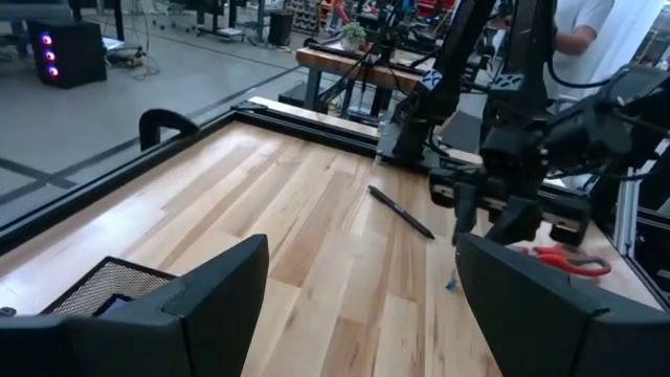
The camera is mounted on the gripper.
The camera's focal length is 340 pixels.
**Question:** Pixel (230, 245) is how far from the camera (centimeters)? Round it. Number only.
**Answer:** 40

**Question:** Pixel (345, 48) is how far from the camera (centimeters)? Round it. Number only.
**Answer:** 189

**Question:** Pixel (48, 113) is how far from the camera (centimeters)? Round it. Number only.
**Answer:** 246

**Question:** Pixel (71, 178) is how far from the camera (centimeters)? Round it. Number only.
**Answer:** 186

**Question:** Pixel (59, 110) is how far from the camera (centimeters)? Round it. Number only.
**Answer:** 254

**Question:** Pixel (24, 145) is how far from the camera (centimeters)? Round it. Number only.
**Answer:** 206

